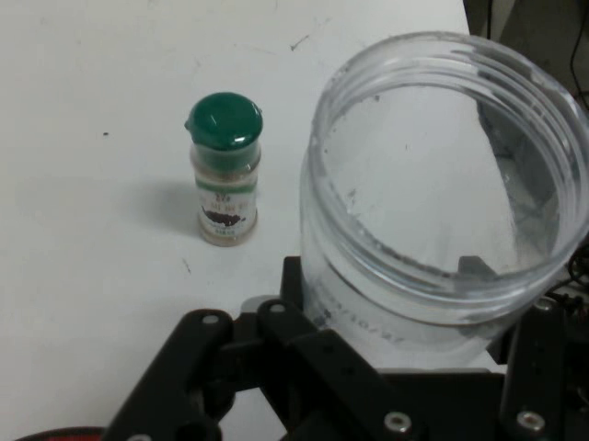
Q1. Compare the spot at pixel (180, 59) with the spot at pixel (28, 254): which one is closer to the camera?
A1. It's the spot at pixel (28, 254).

Q2. What's the camera depth reading for the spot at pixel (54, 78)?
A2. Its depth is about 42.0 cm.

Q3. Distance of the spot at pixel (303, 88) from the lens?
A3. It's roughly 43.1 cm from the lens.

Q4. How far off is the spot at pixel (41, 257) from whoever took this picture?
A4. It's roughly 34.3 cm from the lens.

